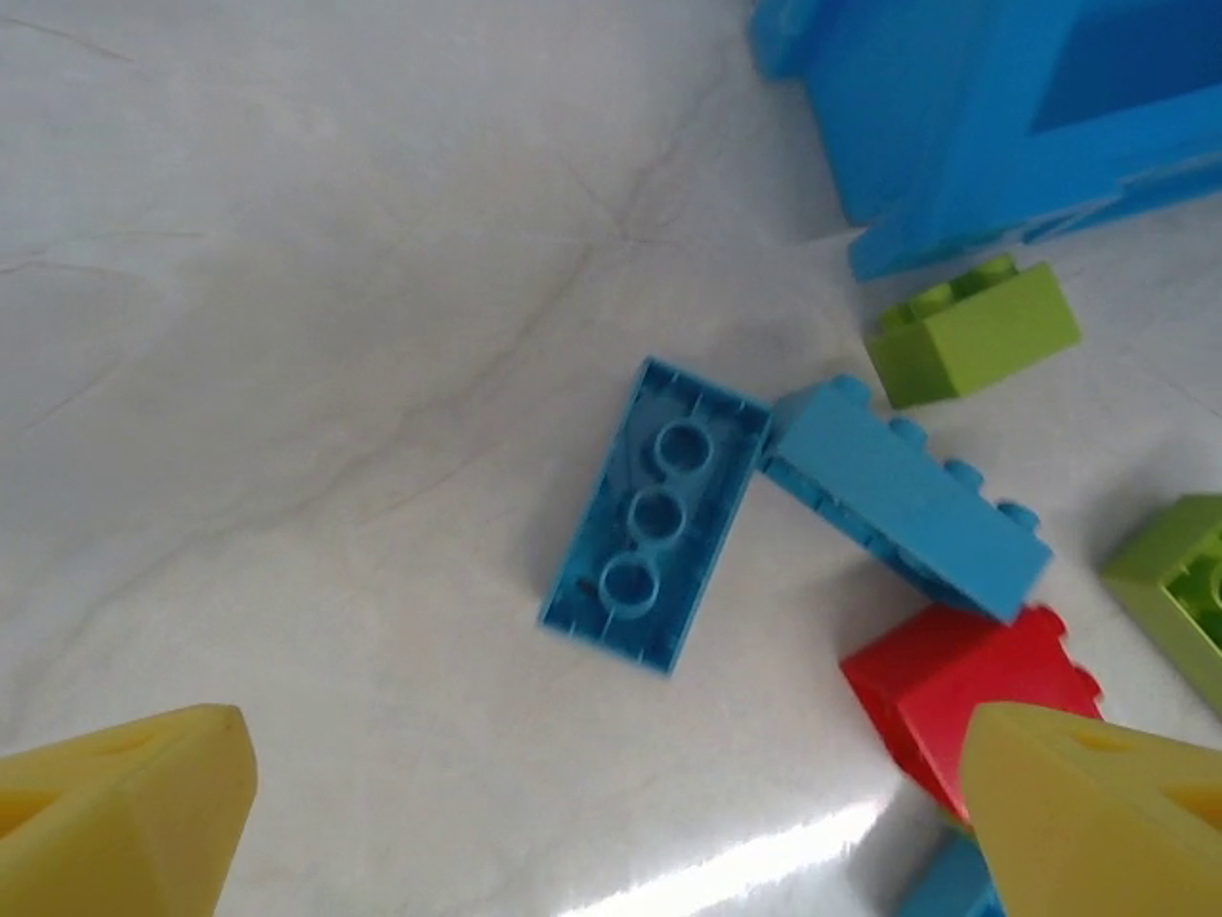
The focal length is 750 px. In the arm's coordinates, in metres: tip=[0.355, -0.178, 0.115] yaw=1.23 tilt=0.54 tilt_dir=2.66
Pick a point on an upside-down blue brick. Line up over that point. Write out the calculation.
Upside-down blue brick: at (653, 512)
Where the gripper would land: (578, 651)
Error right in the picture ≈ 0.018 m
Error up in the picture ≈ 0.031 m
Picture right, in the arm's axes = (cos(yaw), sin(yaw)) = (cos(1.23), sin(1.23)) = (0.334, 0.942)
Picture up, in the arm's axes = (-sin(yaw), cos(yaw)) = (-0.942, 0.334)
Move = error right * picture right + error up * picture up = 0.018 * (0.334, 0.942) + 0.031 * (-0.942, 0.334) = (-0.023, 0.027) m
Goal = tip + move = (0.355, -0.178) + (-0.023, 0.027) = (0.332, -0.151) m
Distance to move = sqrt((-0.023)^2 + 0.027^2) = 0.035 m
Lined up to begin with (within 0.02 m)? 0.035 >= 0.02, so no
